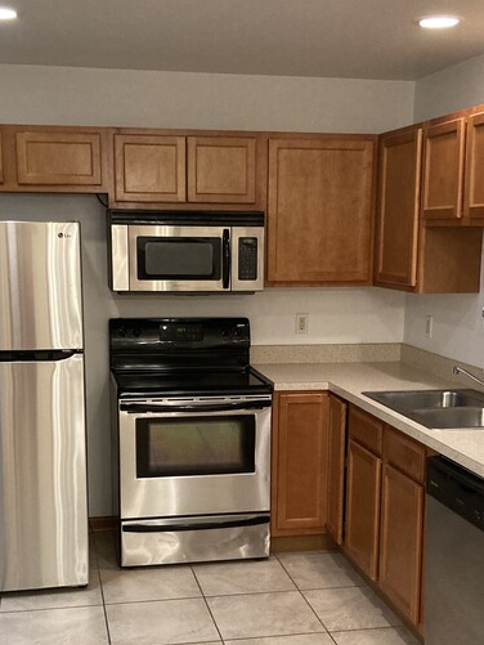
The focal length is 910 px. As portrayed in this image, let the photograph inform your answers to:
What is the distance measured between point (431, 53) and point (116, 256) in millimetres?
1726

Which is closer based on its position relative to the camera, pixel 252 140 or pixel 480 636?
pixel 480 636

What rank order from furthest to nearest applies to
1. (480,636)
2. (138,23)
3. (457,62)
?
(457,62)
(138,23)
(480,636)

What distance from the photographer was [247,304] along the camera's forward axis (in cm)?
495

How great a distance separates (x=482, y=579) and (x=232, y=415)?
174cm

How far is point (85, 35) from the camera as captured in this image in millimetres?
3903

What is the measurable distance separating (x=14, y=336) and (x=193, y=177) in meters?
1.21

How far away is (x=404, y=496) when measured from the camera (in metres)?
3.54

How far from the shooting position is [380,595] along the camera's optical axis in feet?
13.1

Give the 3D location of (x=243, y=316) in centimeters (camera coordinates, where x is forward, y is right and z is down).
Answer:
(494, 1, -3)

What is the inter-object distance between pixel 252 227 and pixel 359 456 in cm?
125

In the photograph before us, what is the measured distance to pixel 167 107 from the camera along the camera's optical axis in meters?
4.75

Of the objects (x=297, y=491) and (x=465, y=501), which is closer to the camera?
(x=465, y=501)

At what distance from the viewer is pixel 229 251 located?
14.7 ft

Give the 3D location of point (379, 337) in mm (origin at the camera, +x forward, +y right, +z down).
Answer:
(5123, 774, 90)

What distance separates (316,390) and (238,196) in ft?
3.38

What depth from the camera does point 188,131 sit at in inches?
175

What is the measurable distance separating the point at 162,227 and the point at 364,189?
1.05 metres

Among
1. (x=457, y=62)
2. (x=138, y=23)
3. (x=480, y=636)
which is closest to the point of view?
(x=480, y=636)

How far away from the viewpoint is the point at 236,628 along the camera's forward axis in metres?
3.66

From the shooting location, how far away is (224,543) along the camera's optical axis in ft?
14.4

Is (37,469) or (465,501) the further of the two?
(37,469)

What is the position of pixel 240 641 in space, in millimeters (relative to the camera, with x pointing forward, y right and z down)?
(3534, -8, 1278)
